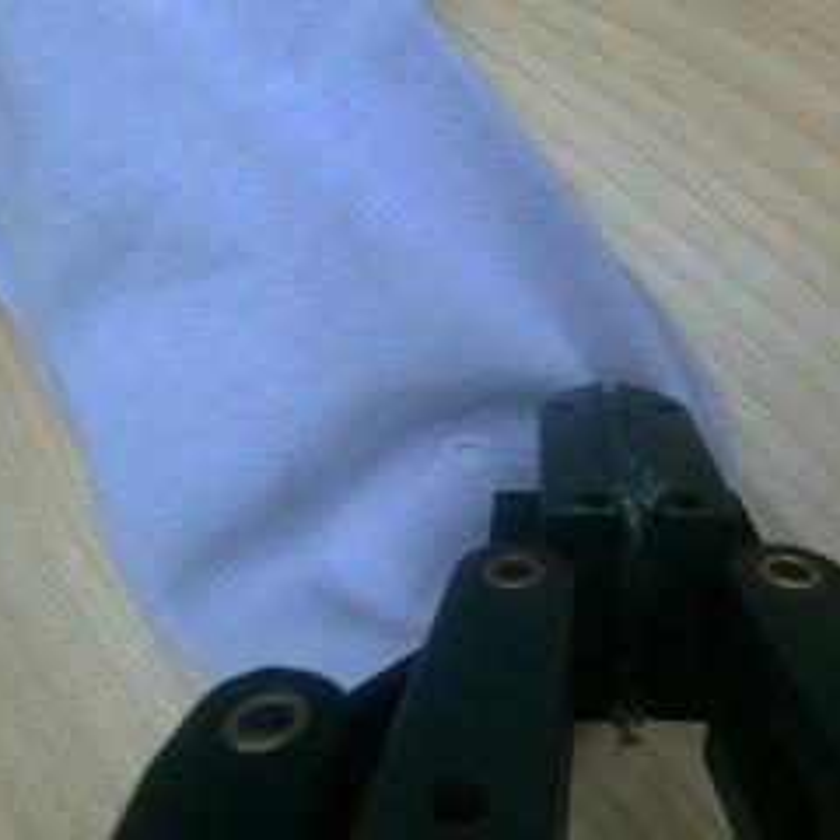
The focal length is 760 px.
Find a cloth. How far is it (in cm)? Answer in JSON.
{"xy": [246, 201], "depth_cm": 11.3}
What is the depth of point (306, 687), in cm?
6.2
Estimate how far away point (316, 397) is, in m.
0.101
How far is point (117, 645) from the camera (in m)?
0.110
